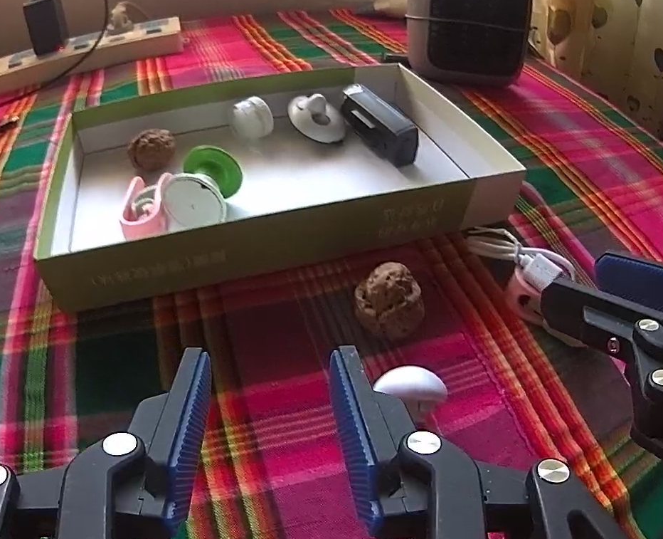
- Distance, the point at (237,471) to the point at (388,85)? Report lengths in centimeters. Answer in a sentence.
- Measured point to point, the point at (237,471) and the point at (388,85) are 28.2 cm apart.
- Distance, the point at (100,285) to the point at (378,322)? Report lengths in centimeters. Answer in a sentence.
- Measured point to point, the point at (100,285) and the point at (378,322) are 11.5 cm apart.
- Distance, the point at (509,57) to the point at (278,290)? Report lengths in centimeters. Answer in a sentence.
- Measured point to point, the point at (509,57) and the point at (278,290) are 31.5 cm apart.
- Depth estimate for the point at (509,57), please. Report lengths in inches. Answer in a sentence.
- From the viewpoint of this photo, the point at (509,57) is 13.6 in away.
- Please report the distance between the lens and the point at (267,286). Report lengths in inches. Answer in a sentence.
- The point at (267,286) is at a depth of 7.7 in.
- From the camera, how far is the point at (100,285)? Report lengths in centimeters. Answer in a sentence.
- The distance from the camera to the point at (100,285) is 16.6 cm.
